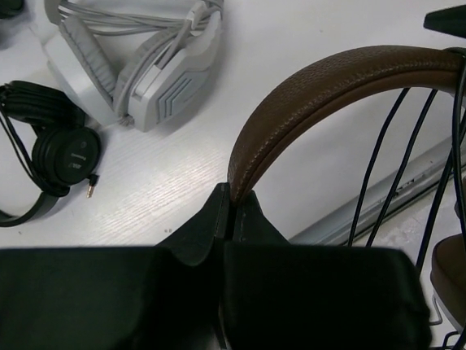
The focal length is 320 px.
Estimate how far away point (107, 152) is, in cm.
38.0
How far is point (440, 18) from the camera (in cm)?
16.1
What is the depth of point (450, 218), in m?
0.377
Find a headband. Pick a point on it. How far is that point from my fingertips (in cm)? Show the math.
Where the fingertips would meet: pixel (236, 193), depth ≈ 14.9 cm
Headband: pixel (331, 81), depth ≈ 11.2 cm
Ahead = object depth − fingertip depth = 11.2 − 14.9 = -3.7 cm
Right of the fingertips ≈ 3.5 cm
Down from the fingertips ≈ -4.3 cm
Total distance = √(ahead² + right² + down²) = √((-3.7)² + 3.5² + (-4.3)²) = 6.7 cm
